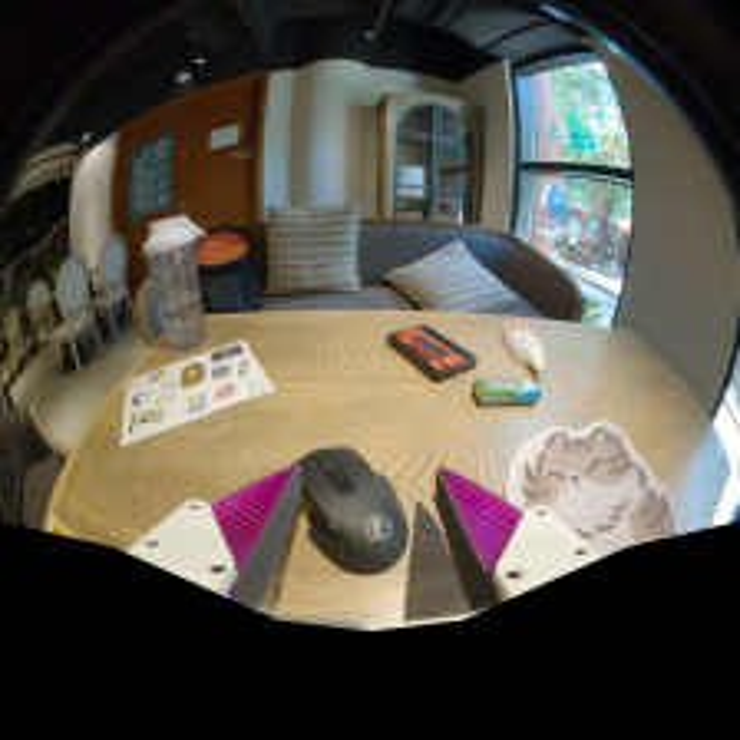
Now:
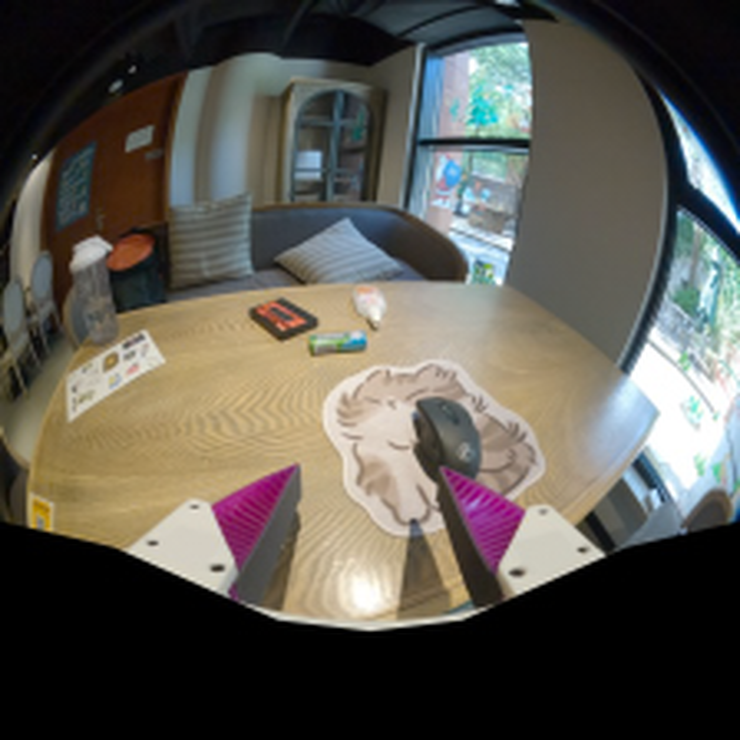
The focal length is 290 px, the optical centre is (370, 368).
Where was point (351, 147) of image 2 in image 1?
[450, 165]
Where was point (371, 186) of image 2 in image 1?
[475, 208]
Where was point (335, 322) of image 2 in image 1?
[493, 363]
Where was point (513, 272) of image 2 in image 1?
[623, 314]
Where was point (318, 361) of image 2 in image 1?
[487, 415]
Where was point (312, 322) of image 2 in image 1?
[470, 361]
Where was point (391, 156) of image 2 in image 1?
[494, 179]
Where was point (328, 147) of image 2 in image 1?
[430, 163]
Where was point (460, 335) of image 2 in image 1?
[613, 390]
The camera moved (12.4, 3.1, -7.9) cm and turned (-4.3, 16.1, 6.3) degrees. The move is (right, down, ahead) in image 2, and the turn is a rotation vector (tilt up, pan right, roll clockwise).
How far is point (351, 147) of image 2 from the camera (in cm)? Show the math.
Same point in image 1: (450, 165)
Lens distortion: too large to triangulate
Estimated depth ≈ 202.2 cm
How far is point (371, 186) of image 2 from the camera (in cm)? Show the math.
Same point in image 1: (475, 208)
Lens distortion: too large to triangulate
Estimated depth ≈ 220.4 cm
